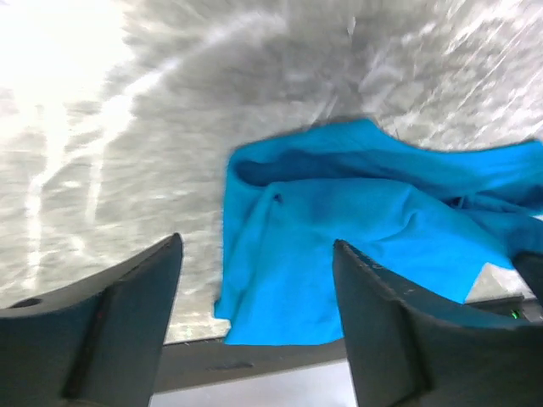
foreground pick, the surface at column 271, row 357 vs the surface at column 221, row 219 ... The surface at column 221, row 219
the surface at column 36, row 133 z distance from camera ... 0.163 m
the surface at column 15, row 286 distance from lens ... 0.236 m
the surface at column 187, row 150 z-depth ... 0.188 m
the surface at column 529, row 310 z distance from camera ... 0.460 m
measured depth of the surface at column 81, row 387 ... 0.073 m
the surface at column 187, row 150 ↔ the surface at column 36, row 133 distance ... 0.073 m
